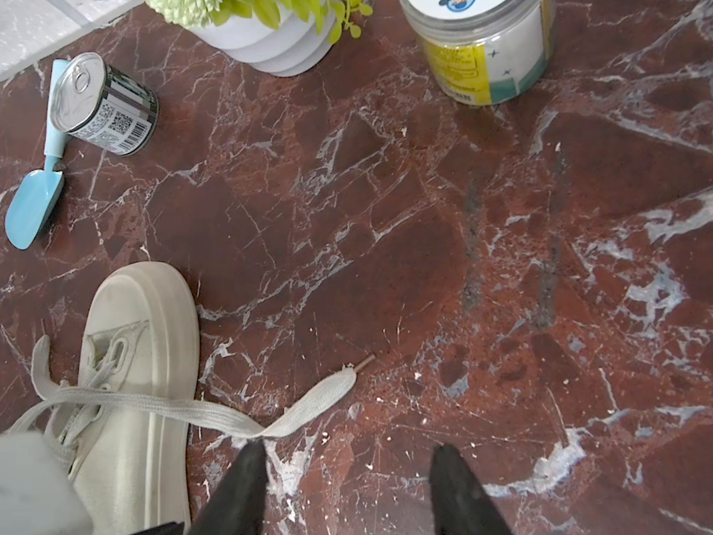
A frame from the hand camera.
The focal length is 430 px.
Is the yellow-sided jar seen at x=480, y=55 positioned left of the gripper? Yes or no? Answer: no
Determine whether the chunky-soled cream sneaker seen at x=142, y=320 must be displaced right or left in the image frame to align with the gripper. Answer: right
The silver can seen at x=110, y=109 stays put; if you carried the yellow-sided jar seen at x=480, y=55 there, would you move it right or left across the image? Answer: left
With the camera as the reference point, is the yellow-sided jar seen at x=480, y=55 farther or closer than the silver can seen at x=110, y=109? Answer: closer
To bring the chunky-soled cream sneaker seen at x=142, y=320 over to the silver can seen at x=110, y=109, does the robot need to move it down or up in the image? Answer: up
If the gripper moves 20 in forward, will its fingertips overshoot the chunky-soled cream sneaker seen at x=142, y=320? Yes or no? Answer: yes
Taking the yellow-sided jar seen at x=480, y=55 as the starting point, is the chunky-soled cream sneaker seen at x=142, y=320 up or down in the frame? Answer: down
